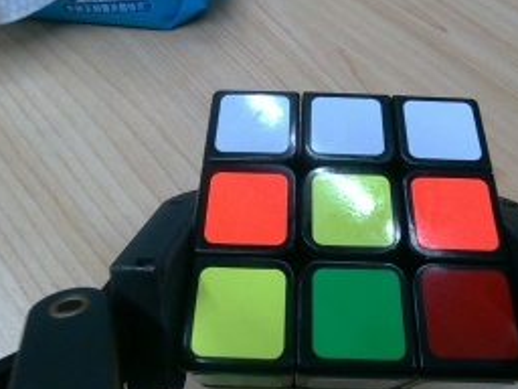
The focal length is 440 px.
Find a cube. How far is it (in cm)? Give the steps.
Pixel: (349, 231)
Opposite edges: (195, 244), (507, 251)
Size in pixels = √((507 - 195)² + (251 - 244)²) = 312 px
Actual size ≈ 5.0 cm
Distance = focal length × actual size / size in pixels = 440 × 5.0 / 312 = 7.1 cm
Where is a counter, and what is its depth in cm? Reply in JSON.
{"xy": [17, 163], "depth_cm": 17.2}
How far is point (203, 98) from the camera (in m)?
0.197
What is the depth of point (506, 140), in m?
0.197
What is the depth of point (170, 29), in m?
0.219
